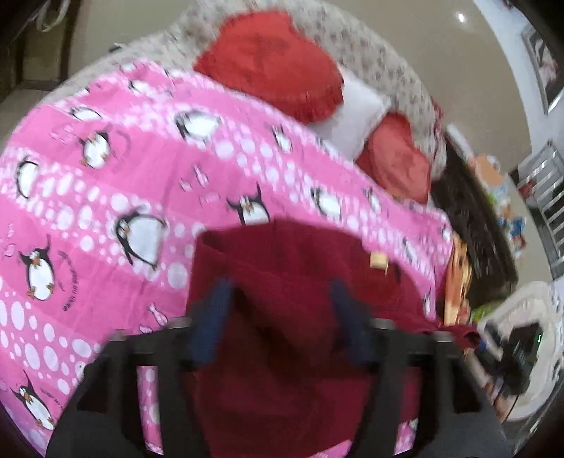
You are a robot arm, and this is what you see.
<question>Determine the distance from the point at (420, 166) to the point at (404, 280).
a: 49 cm
b: 69 cm
c: 98 cm
d: 34 cm</question>
<answer>b</answer>
<question>Work out how far the point at (295, 70) is from the point at (123, 167).
a: 99 cm
b: 48 cm</question>
<answer>b</answer>
<question>How far from the camera would you say the point at (123, 167) is?
a: 55 cm
b: 30 cm
c: 16 cm</question>
<answer>c</answer>
<question>Now find how far the point at (239, 152) is from the point at (261, 190).
a: 5 cm
b: 3 cm
c: 10 cm</question>
<answer>a</answer>
<question>Could you estimate how far the point at (295, 70) is from the camera?
a: 44 cm
b: 69 cm</question>
<answer>a</answer>
<question>So how far away from us is the point at (261, 190) in this picture?
a: 44 cm
b: 23 cm</question>
<answer>b</answer>
